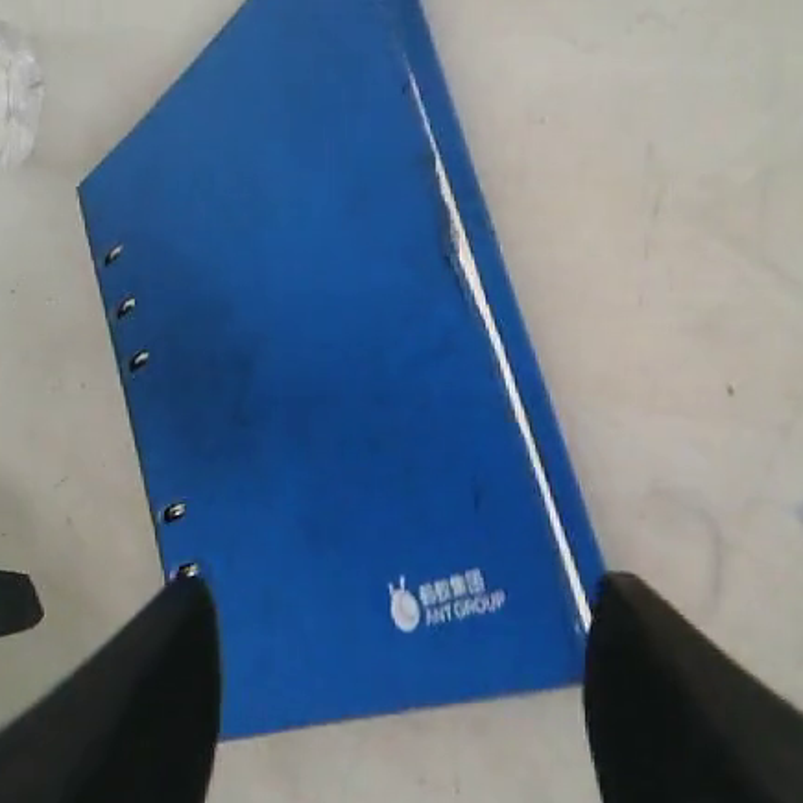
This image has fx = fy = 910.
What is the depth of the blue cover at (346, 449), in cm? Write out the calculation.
Physical span ≈ 18.8 cm
Endpoints: (213, 43), (431, 706)
Apparent span = √((431 - 213)² + (706 - 43)²) = 698 px
Depth = focal length × physical span / apparent span = 910 × 18.8 / 698 = 24.5 cm
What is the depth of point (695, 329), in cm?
17.1
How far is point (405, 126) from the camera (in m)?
0.21
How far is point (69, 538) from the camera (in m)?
0.41
